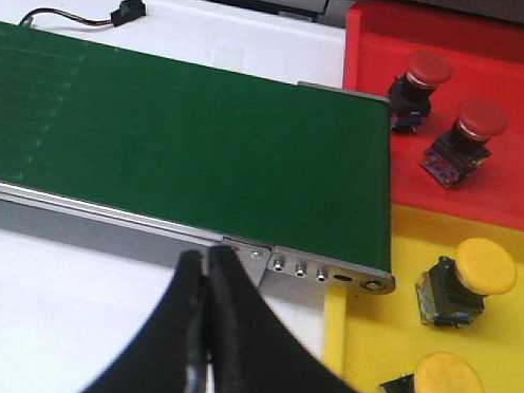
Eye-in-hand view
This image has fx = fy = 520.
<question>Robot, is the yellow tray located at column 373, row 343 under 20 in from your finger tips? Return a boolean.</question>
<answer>true</answer>
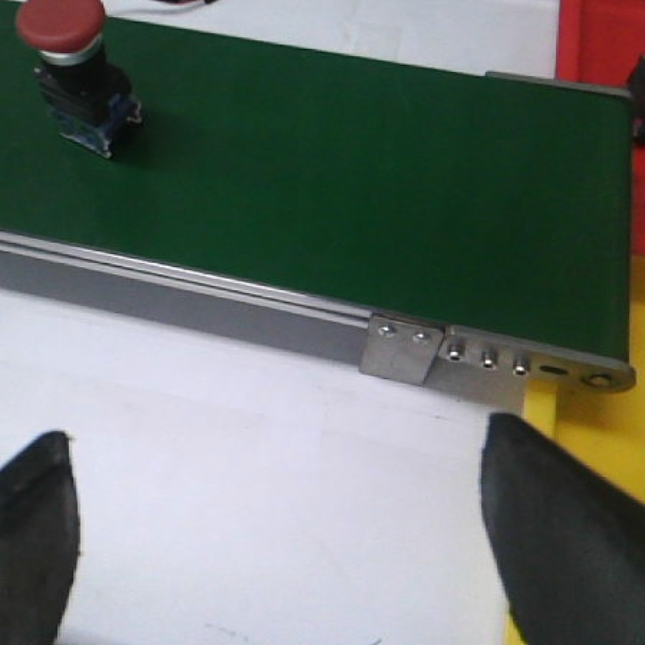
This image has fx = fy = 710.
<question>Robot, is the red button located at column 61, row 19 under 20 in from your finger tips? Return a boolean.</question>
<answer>true</answer>
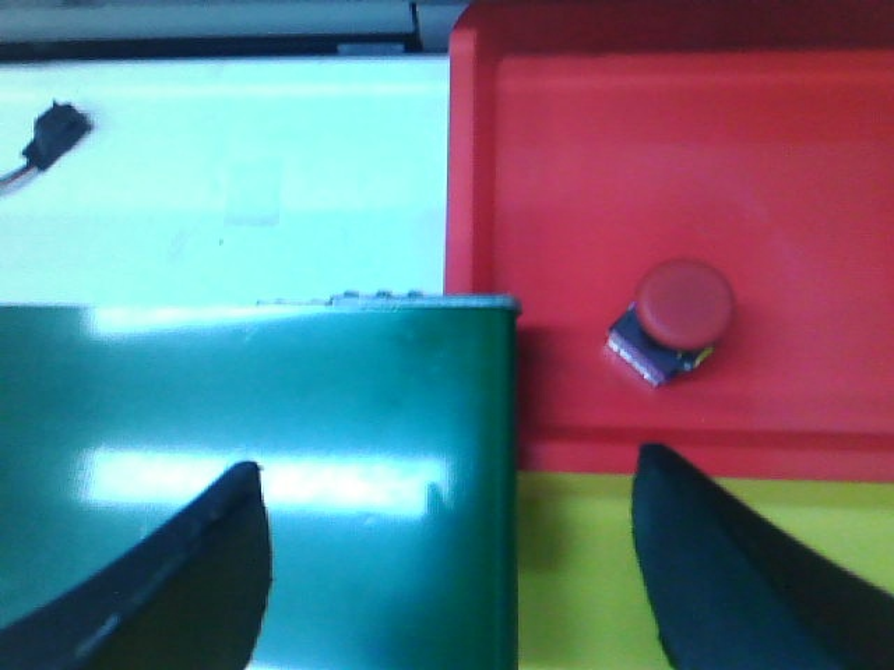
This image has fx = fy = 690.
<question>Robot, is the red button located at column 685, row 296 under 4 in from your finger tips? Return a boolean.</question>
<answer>false</answer>
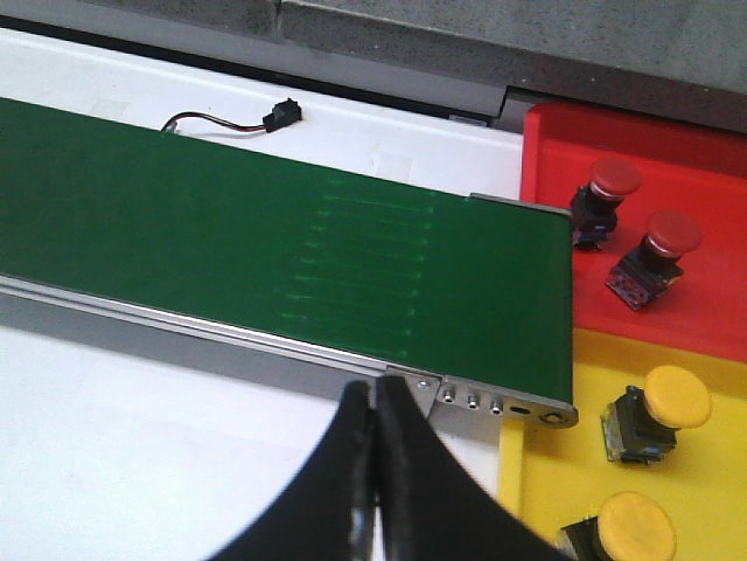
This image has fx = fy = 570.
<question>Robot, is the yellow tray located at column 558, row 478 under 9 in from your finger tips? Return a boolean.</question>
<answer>false</answer>
